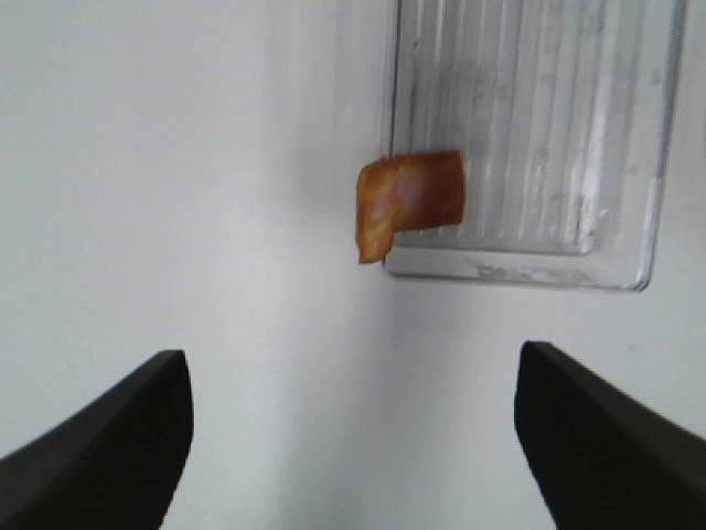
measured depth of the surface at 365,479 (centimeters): 33.6
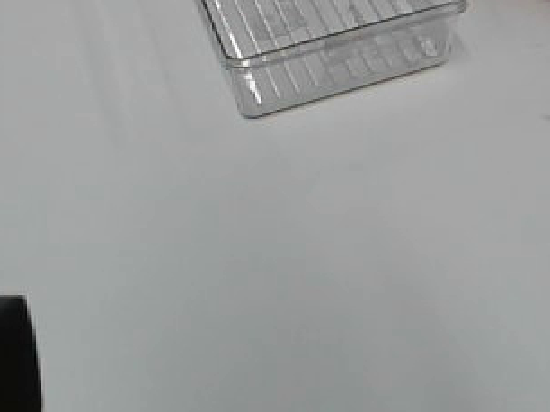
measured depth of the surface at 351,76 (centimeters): 46.7
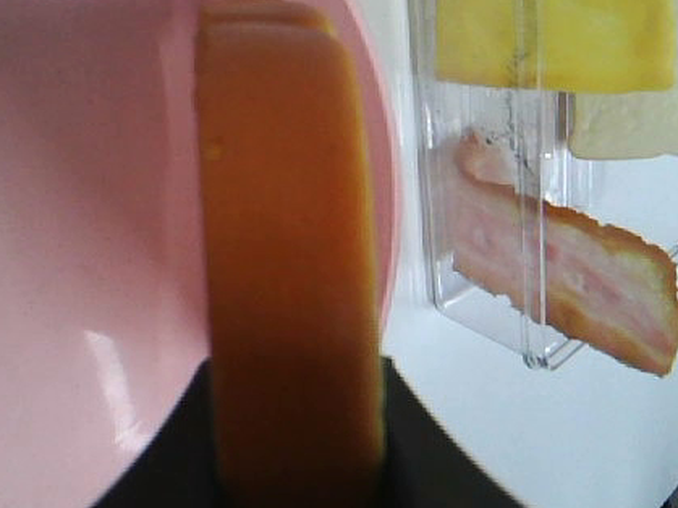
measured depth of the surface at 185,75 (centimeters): 20.4
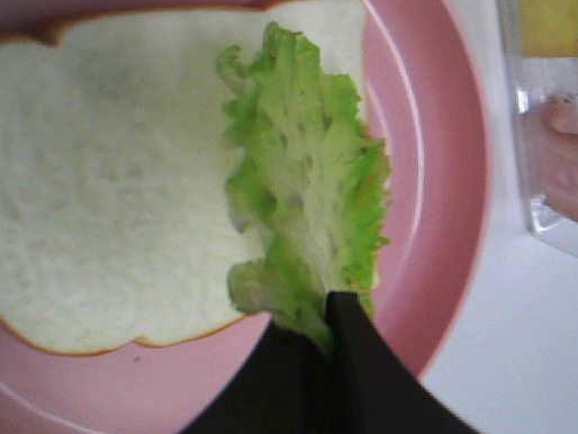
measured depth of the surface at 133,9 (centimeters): 15.2
